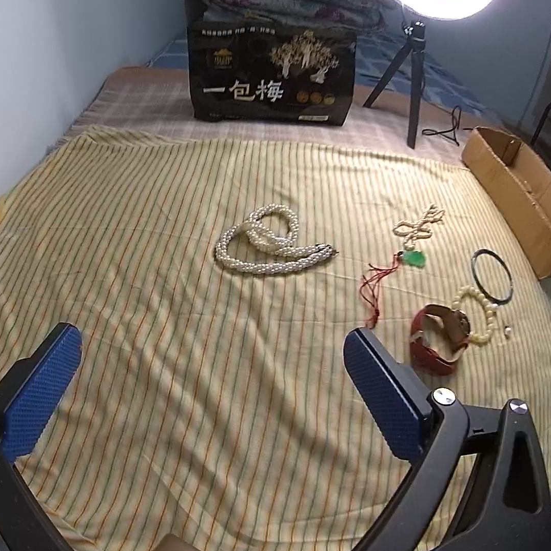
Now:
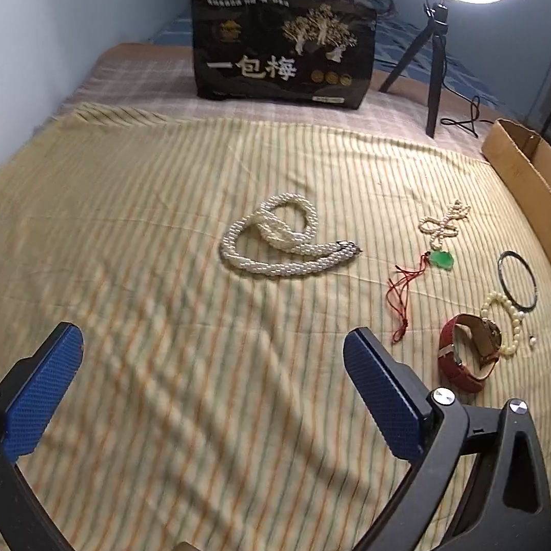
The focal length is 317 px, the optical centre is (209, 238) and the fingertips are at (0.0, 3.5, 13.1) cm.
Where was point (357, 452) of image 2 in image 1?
[335, 423]
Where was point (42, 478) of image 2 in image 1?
[61, 448]
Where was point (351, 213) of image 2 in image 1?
[330, 220]
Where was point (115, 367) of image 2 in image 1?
[126, 351]
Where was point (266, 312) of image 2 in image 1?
[253, 304]
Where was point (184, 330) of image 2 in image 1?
[184, 319]
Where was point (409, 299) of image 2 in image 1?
[382, 293]
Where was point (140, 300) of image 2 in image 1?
[147, 295]
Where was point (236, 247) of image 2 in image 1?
[227, 250]
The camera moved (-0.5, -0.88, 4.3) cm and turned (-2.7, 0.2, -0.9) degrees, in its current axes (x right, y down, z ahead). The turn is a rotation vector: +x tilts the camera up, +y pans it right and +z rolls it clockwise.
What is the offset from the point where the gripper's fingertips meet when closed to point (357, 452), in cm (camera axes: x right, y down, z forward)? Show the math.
Match in image 1: (335, 423)
Lens distortion: too large to triangulate
Depth ≈ 14.9 cm
Right of the camera ≈ 9.3 cm
Down from the camera ≈ 13.4 cm
From the fingertips = (right, down, depth) - fingertips = (9.3, 13.4, 14.9) - (0.0, 3.5, 13.1) = (9.3, 9.9, 1.8) cm
Would closing now pinch that exact spot? no
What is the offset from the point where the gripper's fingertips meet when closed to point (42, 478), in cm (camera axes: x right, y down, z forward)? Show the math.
Match in image 1: (61, 448)
Lens distortion: too large to triangulate
Depth ≈ 13.7 cm
Right of the camera ≈ -10.6 cm
Down from the camera ≈ 15.3 cm
From the fingertips = (right, down, depth) - fingertips = (-10.6, 15.3, 13.7) - (0.0, 3.5, 13.1) = (-10.6, 11.8, 0.6) cm
Would closing now pinch that exact spot? no
